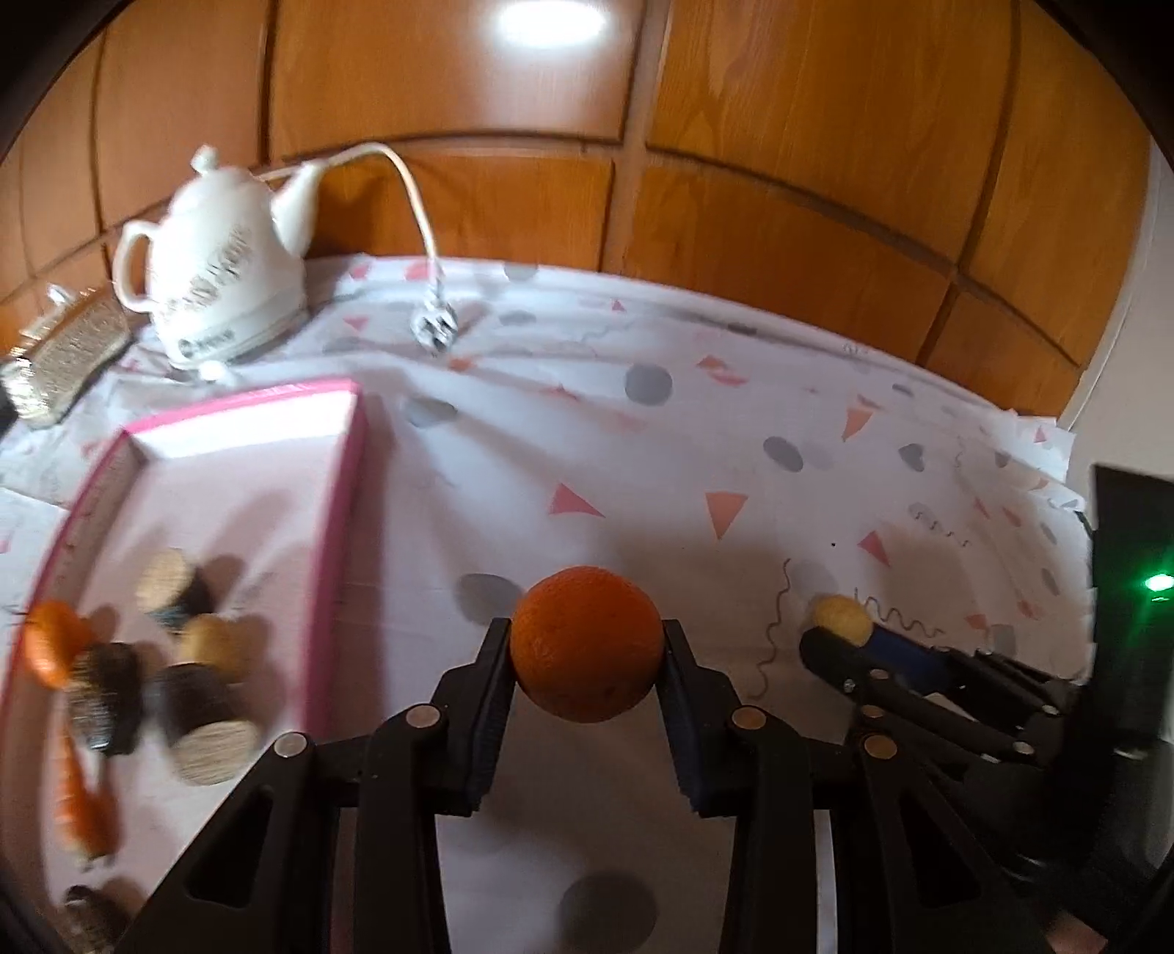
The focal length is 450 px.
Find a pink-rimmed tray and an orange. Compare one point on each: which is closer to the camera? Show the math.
Pink-rimmed tray: at (246, 481), depth ≈ 18.8 cm
Orange: at (585, 634), depth ≈ 10.0 cm
Comparison: 10.0 < 18.8
Closer: orange
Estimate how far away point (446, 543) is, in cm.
18.2
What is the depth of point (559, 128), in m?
0.284
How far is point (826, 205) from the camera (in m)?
0.308
